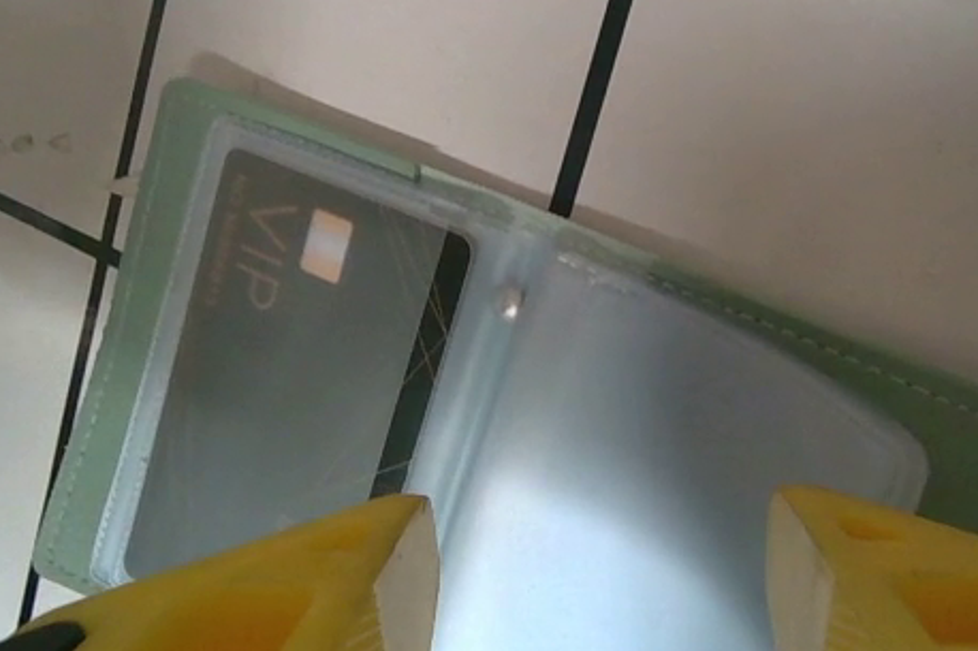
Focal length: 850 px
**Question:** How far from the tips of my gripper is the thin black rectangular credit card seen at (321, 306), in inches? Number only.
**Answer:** 3.0

